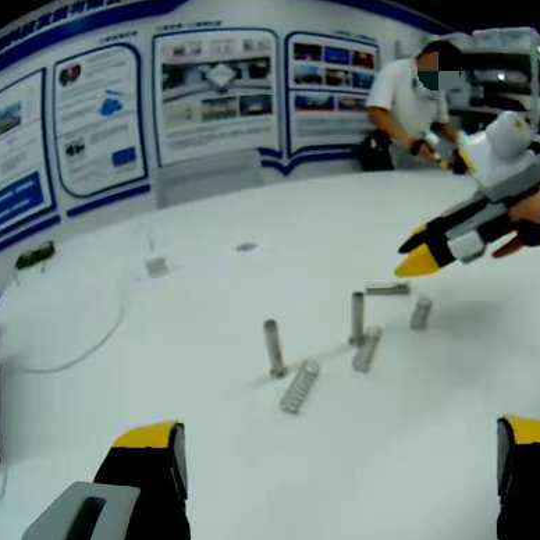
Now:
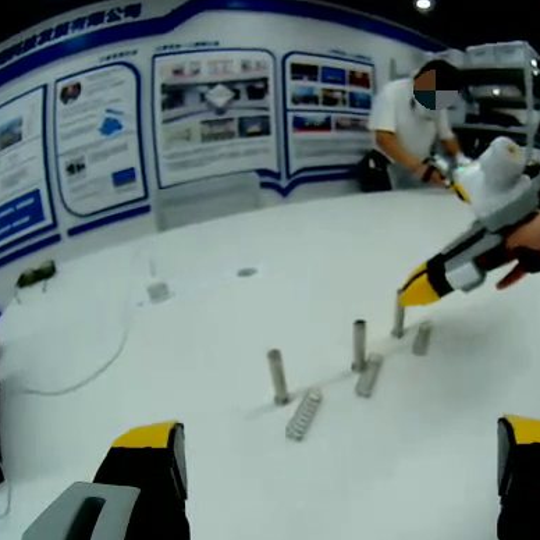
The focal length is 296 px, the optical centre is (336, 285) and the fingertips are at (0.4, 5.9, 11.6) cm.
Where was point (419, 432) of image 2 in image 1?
[417, 408]
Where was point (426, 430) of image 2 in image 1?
[424, 407]
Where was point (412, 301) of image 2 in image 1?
[412, 271]
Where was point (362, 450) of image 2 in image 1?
[358, 425]
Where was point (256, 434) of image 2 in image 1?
[252, 408]
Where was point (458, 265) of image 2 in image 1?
[460, 234]
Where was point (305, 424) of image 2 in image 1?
[301, 398]
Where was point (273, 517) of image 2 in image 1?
[267, 493]
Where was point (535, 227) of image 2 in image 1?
[537, 200]
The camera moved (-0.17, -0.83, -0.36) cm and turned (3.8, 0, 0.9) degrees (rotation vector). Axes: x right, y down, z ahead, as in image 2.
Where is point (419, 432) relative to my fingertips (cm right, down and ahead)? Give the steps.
Match in image 1: (417, 408)
Lens distortion: too large to triangulate
Depth by eye ~ 22.2 cm
Right of the camera ~ 7.1 cm
Down from the camera ~ 12.4 cm
From the fingertips = (right, down, depth) - fingertips = (7.1, 12.4, 22.2) - (0.4, 5.9, 11.6) = (6.7, 6.5, 10.6) cm
Would the fingertips close on that exact spot? no
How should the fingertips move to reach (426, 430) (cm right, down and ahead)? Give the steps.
Match in image 1: (424, 407)
Lens distortion: too large to triangulate
Depth by eye ~ 22.3 cm
Right of the camera ~ 7.7 cm
Down from the camera ~ 12.4 cm
From the fingertips = (right, down, depth) - fingertips = (7.7, 12.4, 22.3) - (0.4, 5.9, 11.6) = (7.3, 6.5, 10.7) cm
Would the fingertips close on that exact spot? no
